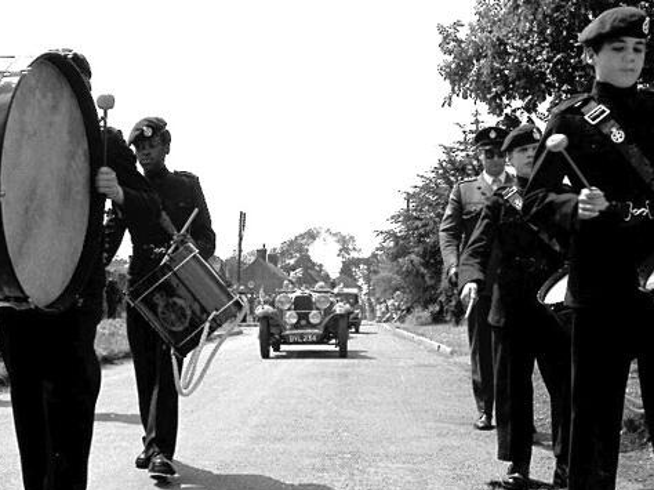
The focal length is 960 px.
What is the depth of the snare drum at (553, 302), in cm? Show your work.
Opposite edges: (564, 266), (568, 332)
Real span ≈ 29.4 cm
Span in pixels = √((568 − 564)² + (332 − 266)²) = 66 px
Depth = focal length × real span / span in pixels = 960 × 29.4 / 66 = 427.6 cm
